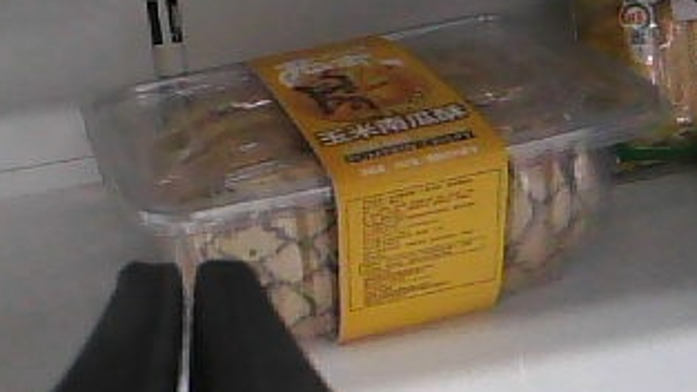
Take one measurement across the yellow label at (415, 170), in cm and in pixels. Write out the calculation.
Real size ≈ 7.3 cm
Opposite edges: (335, 196), (505, 142)
Size in pixels = sqrt((505 - 335)^2 + (196 - 142)^2) = 178 px
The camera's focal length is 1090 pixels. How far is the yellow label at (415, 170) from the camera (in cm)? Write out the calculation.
Depth = focal length * real size / size in pixels = 1090 * 7.3 / 178 = 44.7 cm
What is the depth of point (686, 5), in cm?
57.4
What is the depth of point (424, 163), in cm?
43.8
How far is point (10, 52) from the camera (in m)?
0.622
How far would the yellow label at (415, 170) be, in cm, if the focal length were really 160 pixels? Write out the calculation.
Depth = focal length * real size / size in pixels = 160 * 7.3 / 178 = 6.6 cm
